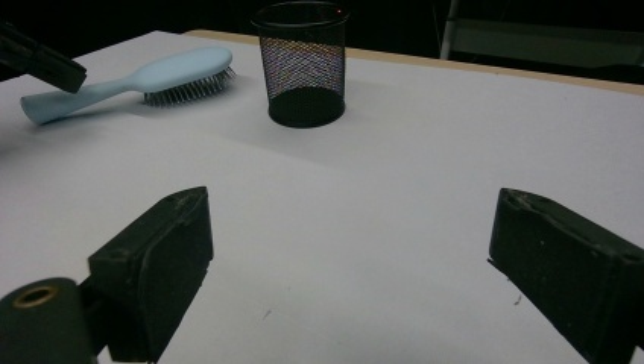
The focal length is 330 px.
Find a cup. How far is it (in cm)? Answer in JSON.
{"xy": [301, 26], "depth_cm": 26.5}
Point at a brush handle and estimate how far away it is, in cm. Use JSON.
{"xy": [47, 106], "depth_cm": 35.2}
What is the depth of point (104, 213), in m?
0.25
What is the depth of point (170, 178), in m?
0.28
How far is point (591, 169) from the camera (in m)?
0.27
